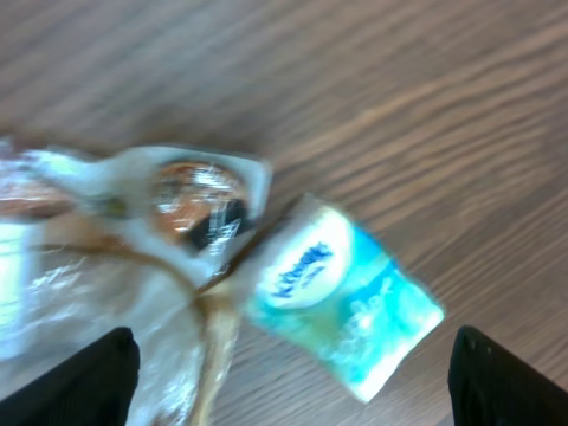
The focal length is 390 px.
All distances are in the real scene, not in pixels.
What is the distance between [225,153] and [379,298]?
0.08 meters

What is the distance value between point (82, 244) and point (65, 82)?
0.06 meters

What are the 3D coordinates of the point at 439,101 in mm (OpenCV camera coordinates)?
(69, -49, 171)

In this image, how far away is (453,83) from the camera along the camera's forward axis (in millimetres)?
171

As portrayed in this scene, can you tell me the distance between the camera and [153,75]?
142 millimetres

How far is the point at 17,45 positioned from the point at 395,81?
0.14 metres

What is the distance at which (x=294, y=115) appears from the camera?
0.516ft

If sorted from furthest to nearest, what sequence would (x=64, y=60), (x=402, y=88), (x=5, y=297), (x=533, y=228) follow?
(x=533, y=228) → (x=402, y=88) → (x=64, y=60) → (x=5, y=297)

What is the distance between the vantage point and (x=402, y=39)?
0.530 feet

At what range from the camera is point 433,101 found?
170mm

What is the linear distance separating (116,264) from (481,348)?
0.357 ft

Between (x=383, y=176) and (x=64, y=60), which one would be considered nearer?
(x=64, y=60)

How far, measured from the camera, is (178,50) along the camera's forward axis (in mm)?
143

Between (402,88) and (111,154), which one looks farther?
(402,88)

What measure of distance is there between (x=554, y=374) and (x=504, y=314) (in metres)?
0.06

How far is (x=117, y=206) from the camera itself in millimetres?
129

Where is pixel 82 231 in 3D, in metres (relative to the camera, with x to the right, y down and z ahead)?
(-0.065, 0.006, 0.121)

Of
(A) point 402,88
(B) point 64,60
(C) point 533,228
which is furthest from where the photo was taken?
(C) point 533,228

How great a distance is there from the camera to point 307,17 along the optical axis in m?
0.15

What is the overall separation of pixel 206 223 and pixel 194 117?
0.04 meters

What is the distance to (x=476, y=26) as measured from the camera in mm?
168

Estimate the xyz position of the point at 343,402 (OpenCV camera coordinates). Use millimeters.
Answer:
(30, 95, 191)
